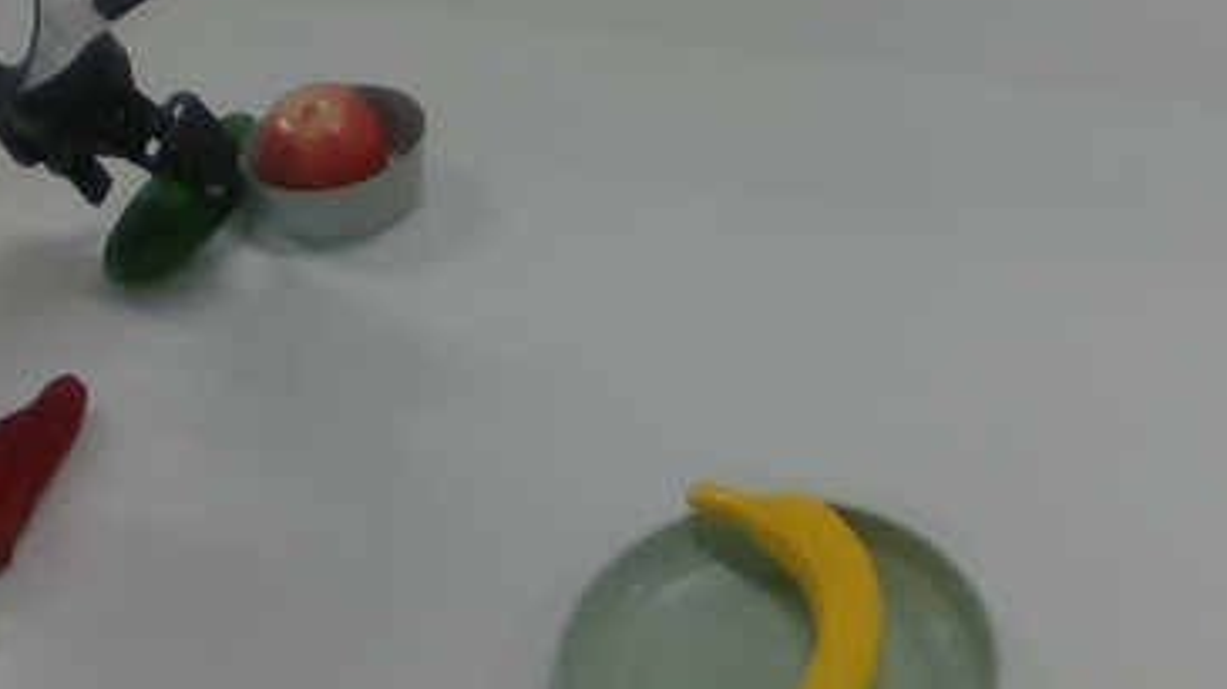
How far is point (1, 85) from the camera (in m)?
0.996
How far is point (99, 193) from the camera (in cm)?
127.8
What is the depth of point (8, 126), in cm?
121.7
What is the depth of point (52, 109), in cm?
113.4
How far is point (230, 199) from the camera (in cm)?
123.3
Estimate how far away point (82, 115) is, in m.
1.145
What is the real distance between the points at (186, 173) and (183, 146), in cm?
3.4
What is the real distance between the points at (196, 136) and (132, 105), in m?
0.040
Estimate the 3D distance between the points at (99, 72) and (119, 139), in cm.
5.9
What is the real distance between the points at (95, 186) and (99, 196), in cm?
0.8
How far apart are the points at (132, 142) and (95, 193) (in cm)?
10.0
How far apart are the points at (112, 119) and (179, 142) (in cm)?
4.1
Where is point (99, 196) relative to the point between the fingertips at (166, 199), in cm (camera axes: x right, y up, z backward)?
-4.4, 0.2, -1.0
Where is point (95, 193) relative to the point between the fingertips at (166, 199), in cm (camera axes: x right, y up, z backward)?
-4.5, 0.4, -0.7
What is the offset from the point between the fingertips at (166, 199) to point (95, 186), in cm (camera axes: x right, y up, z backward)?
-4.5, 0.8, -0.7
